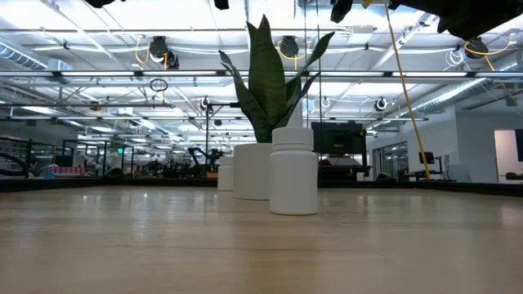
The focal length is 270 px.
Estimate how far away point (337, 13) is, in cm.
38.7
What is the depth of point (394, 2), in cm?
33.7
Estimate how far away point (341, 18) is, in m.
0.395
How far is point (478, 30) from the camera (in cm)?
34.1
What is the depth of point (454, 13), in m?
0.311
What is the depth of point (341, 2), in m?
0.399
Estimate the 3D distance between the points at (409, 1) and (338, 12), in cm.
9.1
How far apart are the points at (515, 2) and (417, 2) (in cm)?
10.0
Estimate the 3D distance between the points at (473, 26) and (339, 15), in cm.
16.8
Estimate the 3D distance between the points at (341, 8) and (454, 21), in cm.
13.9
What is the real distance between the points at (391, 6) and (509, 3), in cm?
12.4
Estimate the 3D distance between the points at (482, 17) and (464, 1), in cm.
3.8
